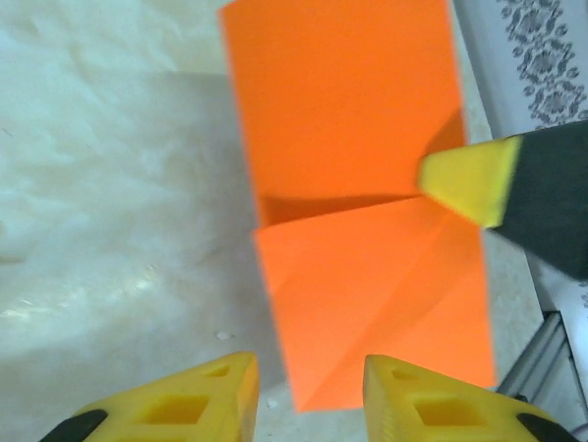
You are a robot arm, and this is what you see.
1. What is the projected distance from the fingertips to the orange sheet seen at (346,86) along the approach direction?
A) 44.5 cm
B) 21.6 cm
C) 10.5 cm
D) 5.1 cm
C
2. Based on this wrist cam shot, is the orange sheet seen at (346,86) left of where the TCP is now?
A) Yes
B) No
B
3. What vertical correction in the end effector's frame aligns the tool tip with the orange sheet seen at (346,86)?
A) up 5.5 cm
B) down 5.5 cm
A
